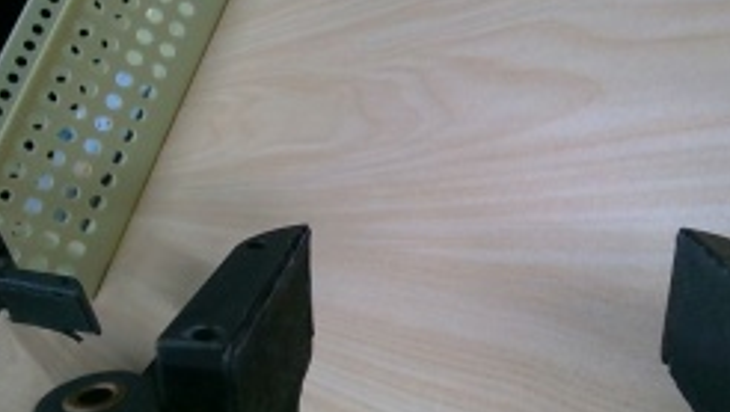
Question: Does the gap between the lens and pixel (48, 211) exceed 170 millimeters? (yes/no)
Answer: yes

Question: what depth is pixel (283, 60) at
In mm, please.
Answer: 334 millimeters

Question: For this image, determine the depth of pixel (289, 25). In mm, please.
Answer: 345 millimeters

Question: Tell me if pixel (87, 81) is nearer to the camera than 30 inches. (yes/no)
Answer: yes

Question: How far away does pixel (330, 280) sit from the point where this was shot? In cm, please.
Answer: 22.9 centimeters

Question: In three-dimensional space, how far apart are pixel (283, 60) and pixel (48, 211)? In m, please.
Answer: 0.169 meters

